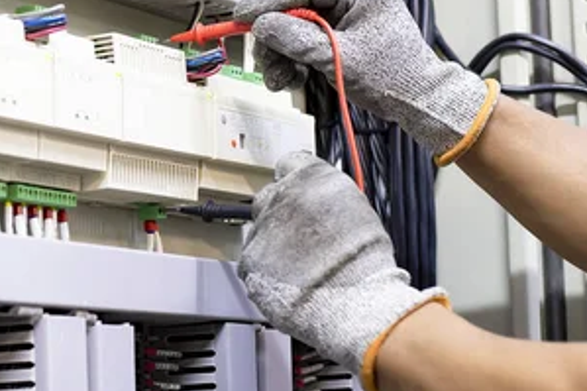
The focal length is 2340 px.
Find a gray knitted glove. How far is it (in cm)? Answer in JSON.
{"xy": [370, 55], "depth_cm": 167.6}
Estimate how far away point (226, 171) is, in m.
1.75
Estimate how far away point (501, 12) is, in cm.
192.9
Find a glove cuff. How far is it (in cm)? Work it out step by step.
Position in the image: (383, 336)
Endpoints: (360, 382), (434, 289)
Size in pixels = √((434 - 360)² + (382 - 289)²) = 119 px
Physical size ≈ 7.8 cm
Distance from the camera = focal length × physical size / size in pixels = 2340 × 7.8 / 119 = 153.4 cm
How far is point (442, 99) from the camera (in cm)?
169.7
